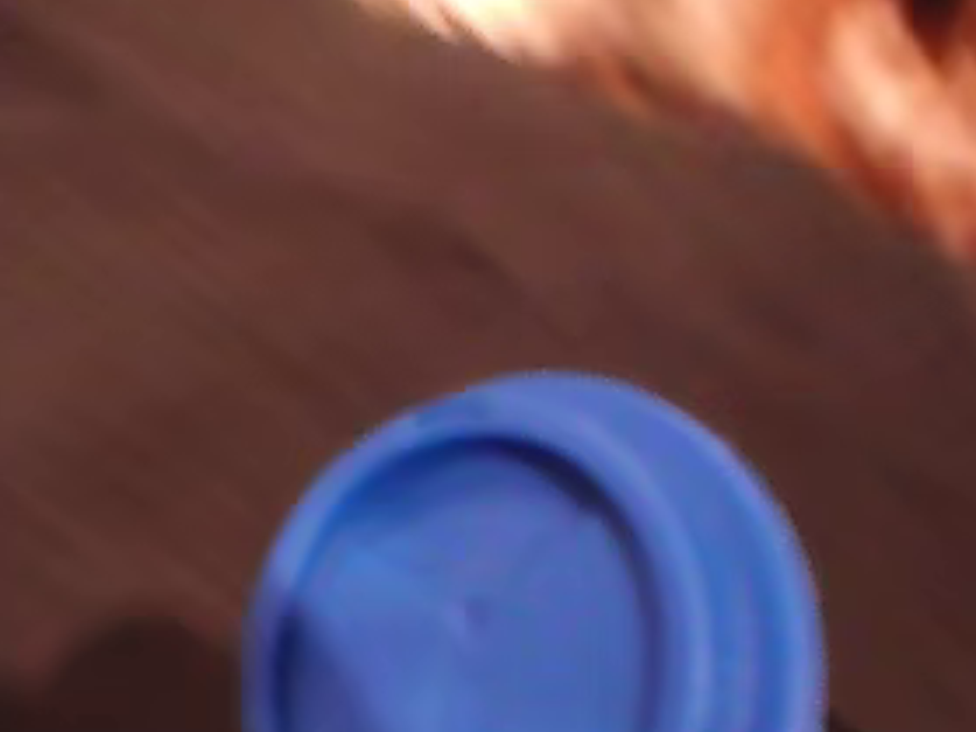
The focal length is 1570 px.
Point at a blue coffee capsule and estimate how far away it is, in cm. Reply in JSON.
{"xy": [536, 705], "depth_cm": 8.2}
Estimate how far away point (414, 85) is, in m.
0.391
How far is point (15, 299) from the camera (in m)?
0.335
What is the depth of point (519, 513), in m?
0.087
